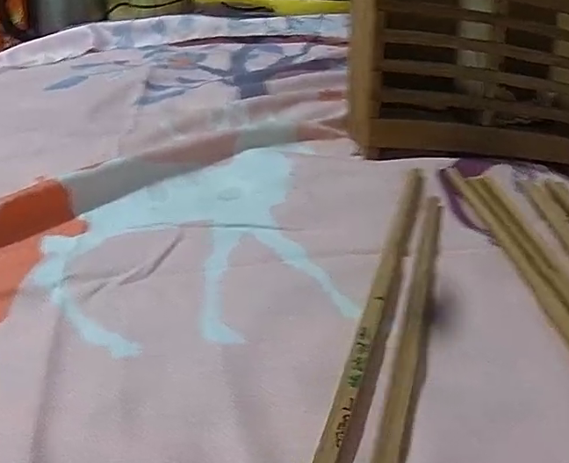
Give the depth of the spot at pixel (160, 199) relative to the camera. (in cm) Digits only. 25.4
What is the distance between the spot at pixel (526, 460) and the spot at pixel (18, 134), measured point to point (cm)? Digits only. 36.3
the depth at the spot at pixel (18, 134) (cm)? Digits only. 35.0
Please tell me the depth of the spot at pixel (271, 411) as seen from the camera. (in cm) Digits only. 14.6
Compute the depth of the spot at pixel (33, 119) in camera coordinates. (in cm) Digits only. 37.4
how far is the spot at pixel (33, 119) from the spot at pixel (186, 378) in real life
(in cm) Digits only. 30.1
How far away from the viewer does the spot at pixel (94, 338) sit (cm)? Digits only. 17.1
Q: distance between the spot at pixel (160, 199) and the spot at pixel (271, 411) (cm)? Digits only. 13.8
